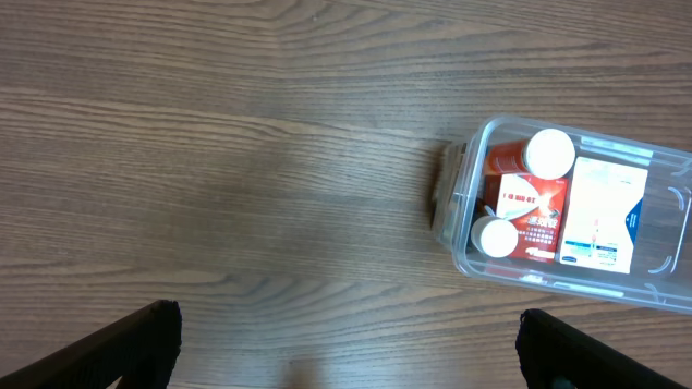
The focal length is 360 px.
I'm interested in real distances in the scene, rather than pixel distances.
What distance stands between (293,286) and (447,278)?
16.6cm

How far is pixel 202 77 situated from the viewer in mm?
348

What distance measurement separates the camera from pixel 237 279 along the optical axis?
1.196 ft

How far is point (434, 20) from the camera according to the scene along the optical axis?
1.192 feet

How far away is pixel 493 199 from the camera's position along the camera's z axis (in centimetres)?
34.8

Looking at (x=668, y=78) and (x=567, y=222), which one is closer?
(x=567, y=222)

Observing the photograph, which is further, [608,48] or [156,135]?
[608,48]

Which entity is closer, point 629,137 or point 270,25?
point 270,25

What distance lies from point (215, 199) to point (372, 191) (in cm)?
16.0

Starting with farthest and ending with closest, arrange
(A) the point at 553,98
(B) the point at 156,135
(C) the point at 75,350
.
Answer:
(A) the point at 553,98
(B) the point at 156,135
(C) the point at 75,350

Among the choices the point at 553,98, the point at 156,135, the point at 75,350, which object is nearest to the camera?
the point at 75,350

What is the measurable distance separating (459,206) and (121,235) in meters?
0.33

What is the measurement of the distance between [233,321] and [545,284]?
0.30 metres

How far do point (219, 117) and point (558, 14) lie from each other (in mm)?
372

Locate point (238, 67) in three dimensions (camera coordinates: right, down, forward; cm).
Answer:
(-10.7, -12.6, 35.0)

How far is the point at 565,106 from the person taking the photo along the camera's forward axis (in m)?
0.38

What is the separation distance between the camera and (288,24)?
1.153 ft

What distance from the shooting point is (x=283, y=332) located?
1.222ft

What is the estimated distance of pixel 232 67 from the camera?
1.147ft

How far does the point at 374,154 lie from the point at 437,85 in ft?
0.32

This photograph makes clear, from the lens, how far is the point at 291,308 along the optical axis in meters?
0.37

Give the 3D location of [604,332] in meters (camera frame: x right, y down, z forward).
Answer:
(0.301, 0.162, 0.406)

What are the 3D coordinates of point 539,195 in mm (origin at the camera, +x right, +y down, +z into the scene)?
(191, 1, 346)
